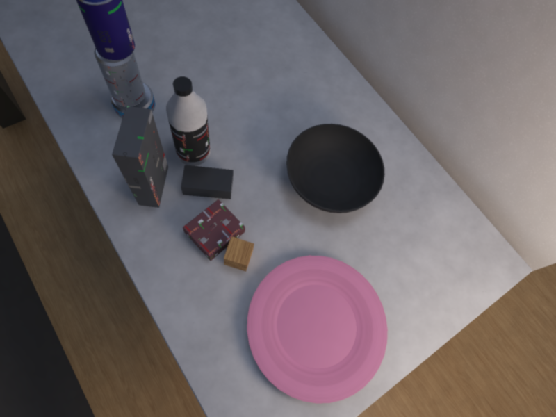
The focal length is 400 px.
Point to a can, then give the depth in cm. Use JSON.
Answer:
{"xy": [122, 80], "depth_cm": 73.1}

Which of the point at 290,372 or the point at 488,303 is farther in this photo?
the point at 488,303

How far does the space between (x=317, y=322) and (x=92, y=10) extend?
620 mm

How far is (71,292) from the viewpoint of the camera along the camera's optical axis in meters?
1.29

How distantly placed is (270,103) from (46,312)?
977 millimetres

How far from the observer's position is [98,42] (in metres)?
0.66

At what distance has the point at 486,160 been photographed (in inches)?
31.71

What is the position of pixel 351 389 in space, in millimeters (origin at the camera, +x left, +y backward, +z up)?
(-122, -662, -302)

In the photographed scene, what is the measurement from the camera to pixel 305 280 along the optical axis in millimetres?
734

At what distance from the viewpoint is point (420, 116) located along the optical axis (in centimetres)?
90.1

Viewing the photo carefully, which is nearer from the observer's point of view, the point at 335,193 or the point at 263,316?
the point at 263,316

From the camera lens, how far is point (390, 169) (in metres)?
0.86

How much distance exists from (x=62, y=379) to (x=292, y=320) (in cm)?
77.3

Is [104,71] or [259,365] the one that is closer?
[259,365]

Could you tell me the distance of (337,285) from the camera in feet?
2.42

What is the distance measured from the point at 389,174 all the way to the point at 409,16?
0.32 meters

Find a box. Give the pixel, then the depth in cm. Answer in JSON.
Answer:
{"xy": [213, 229], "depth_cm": 73.0}

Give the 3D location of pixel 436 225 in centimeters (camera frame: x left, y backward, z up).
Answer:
(-32.5, -81.6, -3.5)

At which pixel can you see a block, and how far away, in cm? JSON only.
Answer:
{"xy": [238, 254], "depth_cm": 70.3}

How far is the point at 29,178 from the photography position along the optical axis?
1.42m
